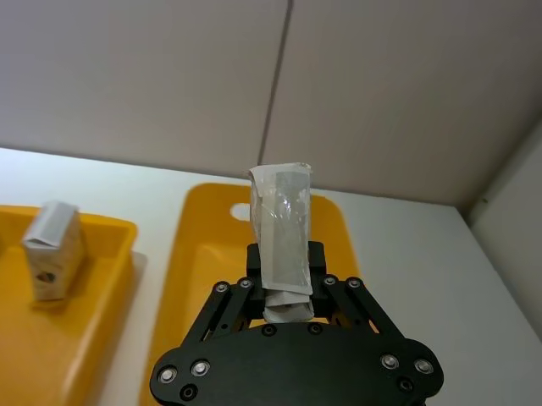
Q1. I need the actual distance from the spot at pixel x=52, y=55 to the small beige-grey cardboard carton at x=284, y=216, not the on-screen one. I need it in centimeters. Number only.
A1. 49.2

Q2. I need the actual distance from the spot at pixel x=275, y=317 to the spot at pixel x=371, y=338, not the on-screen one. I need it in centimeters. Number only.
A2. 4.5

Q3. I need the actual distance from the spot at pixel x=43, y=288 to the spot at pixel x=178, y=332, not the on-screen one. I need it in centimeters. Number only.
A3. 15.7

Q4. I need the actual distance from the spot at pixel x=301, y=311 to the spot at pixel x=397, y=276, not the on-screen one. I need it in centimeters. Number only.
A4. 44.6

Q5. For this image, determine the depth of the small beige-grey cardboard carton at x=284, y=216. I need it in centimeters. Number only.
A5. 15.0

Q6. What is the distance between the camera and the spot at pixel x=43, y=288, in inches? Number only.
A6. 14.5

